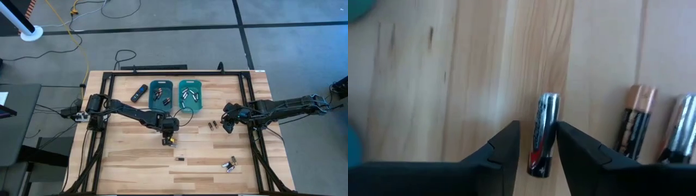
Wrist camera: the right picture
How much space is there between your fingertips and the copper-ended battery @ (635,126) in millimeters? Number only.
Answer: 55
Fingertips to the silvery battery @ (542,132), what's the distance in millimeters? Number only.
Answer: 9
